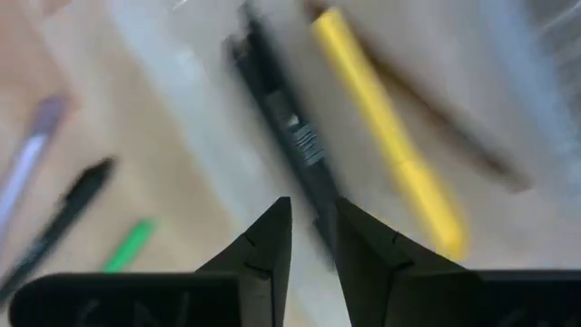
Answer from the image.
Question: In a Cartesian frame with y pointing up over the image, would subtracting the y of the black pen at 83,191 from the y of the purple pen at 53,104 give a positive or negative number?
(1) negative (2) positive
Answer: 2

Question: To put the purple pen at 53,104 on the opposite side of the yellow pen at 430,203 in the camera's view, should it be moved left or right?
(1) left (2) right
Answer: 2

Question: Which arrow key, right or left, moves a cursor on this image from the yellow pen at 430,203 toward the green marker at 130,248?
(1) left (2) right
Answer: 1

